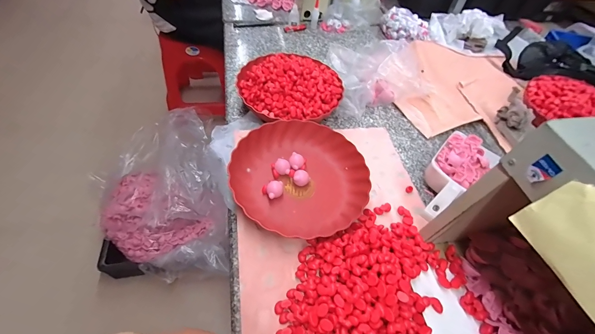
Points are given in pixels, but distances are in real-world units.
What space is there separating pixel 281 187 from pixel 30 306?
1.359 m

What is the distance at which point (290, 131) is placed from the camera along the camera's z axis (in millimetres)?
543

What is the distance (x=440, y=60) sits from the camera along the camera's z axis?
789mm

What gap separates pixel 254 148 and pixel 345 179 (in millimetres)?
188

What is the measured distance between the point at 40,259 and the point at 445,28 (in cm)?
183.1

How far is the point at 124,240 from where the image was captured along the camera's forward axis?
93.5 cm

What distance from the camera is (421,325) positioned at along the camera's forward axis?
365mm

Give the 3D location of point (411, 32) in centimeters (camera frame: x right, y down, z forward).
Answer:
(36.1, -42.8, 84.0)

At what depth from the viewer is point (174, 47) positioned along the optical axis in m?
1.204

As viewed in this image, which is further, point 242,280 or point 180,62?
point 180,62

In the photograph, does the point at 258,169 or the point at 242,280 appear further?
the point at 258,169

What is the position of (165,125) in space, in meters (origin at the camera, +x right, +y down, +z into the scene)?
(-0.556, -0.176, 1.117)

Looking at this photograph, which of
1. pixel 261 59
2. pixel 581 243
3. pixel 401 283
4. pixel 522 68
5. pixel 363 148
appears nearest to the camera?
pixel 581 243

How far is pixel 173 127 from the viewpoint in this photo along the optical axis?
1.124m

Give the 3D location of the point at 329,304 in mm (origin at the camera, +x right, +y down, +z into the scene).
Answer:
(43, 186, 357)

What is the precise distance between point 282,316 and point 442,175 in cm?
36.0

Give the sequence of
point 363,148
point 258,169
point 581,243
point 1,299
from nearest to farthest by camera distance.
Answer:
point 581,243 → point 258,169 → point 363,148 → point 1,299

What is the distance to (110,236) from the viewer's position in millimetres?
963

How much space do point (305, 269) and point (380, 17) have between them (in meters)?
0.916

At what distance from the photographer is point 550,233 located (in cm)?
22.7

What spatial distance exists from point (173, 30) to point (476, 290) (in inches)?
50.66

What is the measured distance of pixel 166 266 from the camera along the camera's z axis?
3.010ft

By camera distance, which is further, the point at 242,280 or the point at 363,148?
the point at 363,148
